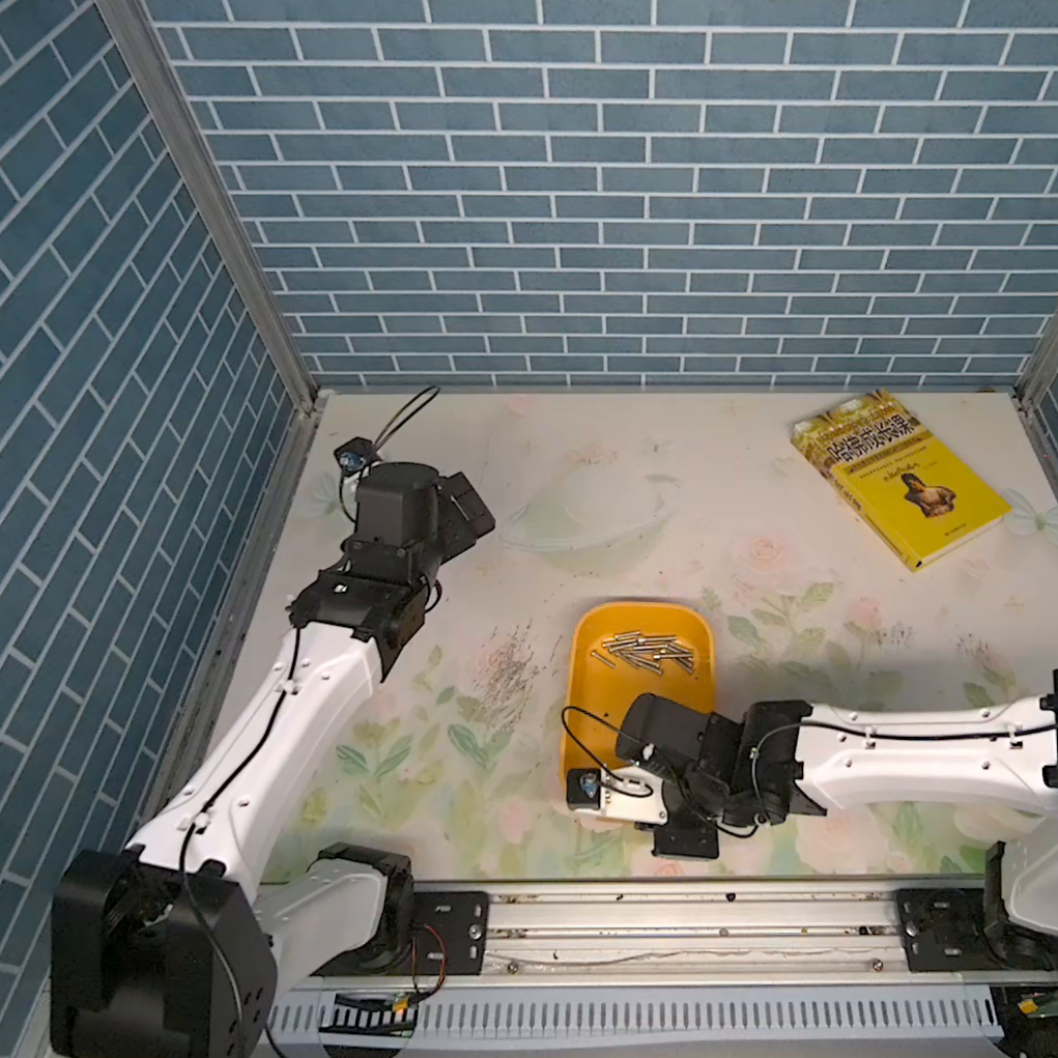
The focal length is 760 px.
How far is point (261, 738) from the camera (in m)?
0.471
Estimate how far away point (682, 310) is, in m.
1.156
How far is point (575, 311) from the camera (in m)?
1.157
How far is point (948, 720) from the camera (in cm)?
51.0
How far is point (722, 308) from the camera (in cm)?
115.4
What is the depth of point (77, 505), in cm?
76.2
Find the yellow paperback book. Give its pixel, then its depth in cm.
(927, 505), 105.4 cm
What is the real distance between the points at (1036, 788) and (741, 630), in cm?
52.8
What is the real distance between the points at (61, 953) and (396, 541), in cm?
30.5
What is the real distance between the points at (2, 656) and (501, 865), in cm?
50.2
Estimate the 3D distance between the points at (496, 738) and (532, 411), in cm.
51.8
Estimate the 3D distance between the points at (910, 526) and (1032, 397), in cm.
40.4
